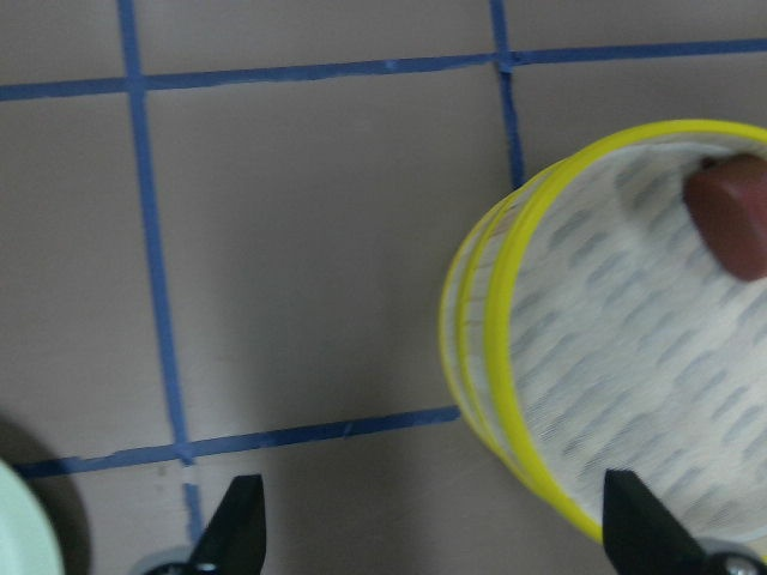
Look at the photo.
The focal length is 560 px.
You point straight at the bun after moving 0.194 m to the right and 0.081 m up.
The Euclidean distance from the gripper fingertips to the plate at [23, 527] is 0.324 m.
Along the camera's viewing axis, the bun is 0.331 m out.
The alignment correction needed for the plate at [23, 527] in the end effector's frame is 0.245 m to the left and 0.115 m down.
